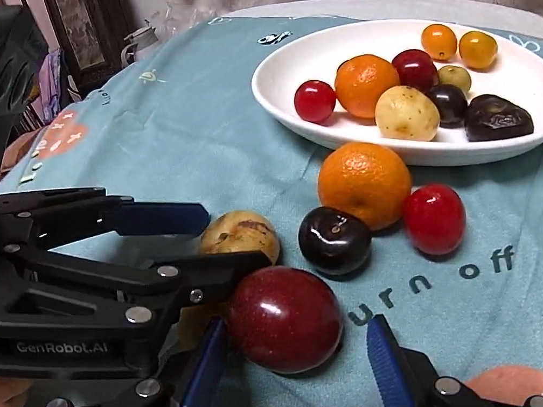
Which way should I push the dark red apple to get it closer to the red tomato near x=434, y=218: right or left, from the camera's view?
Right

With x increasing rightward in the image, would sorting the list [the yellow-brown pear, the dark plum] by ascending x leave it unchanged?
Yes

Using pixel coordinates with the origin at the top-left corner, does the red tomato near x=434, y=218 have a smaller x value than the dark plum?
No

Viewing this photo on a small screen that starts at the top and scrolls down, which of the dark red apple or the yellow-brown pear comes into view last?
The dark red apple

